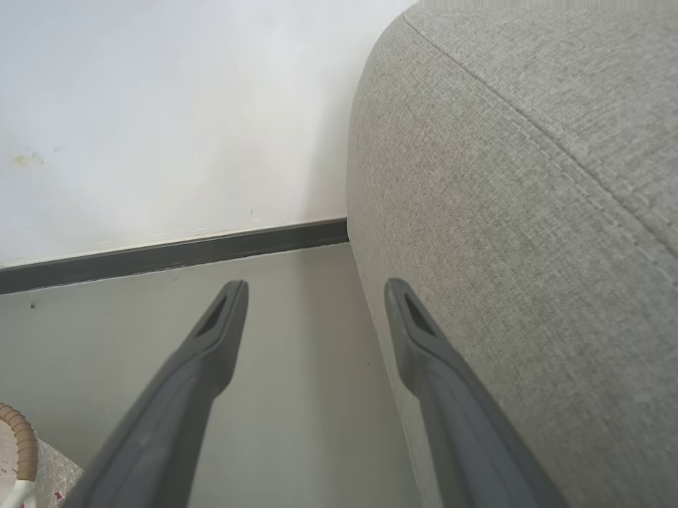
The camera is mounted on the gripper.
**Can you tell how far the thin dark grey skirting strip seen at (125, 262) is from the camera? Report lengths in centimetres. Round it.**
51 cm

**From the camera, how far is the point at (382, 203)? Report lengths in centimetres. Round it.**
23 cm

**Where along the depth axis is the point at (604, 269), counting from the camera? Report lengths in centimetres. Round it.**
9 cm

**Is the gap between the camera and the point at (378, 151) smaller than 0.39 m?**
Yes

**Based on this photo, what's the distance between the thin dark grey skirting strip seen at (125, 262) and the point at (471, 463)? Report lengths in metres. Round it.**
0.57 m

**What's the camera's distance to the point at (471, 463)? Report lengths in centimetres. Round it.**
6 cm

